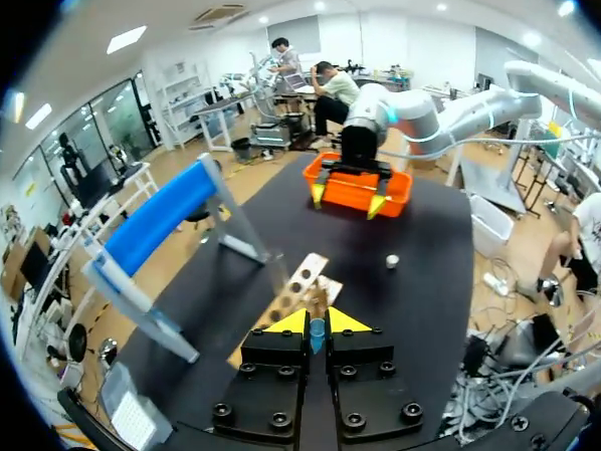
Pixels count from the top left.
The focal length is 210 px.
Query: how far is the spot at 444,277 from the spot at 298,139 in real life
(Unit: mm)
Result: 2727 millimeters
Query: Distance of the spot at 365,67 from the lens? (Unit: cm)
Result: 368.6 centimeters
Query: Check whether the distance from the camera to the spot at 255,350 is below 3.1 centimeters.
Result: no
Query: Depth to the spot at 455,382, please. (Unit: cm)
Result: 59.7 centimeters
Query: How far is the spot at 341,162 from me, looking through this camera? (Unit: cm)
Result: 38.3 centimeters
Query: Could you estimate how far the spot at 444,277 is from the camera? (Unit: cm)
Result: 39.2 centimeters
